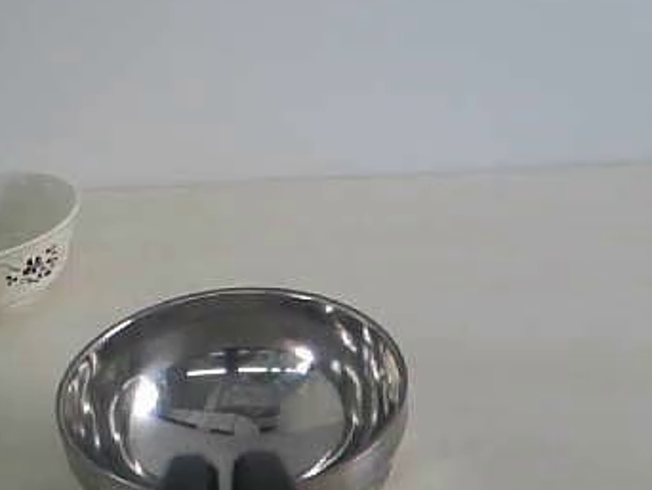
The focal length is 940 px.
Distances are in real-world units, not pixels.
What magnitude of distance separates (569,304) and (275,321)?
19.9 centimetres

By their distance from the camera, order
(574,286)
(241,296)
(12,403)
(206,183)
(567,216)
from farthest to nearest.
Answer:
(206,183)
(567,216)
(574,286)
(12,403)
(241,296)

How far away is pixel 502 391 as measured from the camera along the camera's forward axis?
0.47 meters

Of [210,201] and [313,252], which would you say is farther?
[210,201]

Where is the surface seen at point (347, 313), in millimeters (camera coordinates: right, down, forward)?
(9, 29, 396)

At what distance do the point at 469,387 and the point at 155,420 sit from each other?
0.17 m

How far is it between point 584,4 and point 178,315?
1.264 ft

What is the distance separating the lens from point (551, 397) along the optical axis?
1.515 ft

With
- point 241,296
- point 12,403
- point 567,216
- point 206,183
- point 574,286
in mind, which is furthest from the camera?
point 206,183

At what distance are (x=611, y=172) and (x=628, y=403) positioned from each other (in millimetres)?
277

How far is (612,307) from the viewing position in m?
0.53

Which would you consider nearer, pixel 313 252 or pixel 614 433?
pixel 614 433

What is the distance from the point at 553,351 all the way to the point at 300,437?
17.5 centimetres

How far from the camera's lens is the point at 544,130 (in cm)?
69.5

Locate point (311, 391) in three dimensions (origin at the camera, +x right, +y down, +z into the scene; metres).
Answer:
(-0.006, 0.062, 0.396)

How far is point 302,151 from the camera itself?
2.303ft

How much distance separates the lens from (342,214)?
2.149ft

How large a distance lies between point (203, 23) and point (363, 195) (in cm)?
16.5

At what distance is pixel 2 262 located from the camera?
1.668 feet

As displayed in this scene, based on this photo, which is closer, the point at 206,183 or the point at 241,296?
the point at 241,296

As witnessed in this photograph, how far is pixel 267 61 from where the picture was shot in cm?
66.6

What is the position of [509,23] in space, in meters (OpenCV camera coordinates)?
(0.122, -0.149, 0.655)

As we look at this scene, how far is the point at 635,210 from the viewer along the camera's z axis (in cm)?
64.0
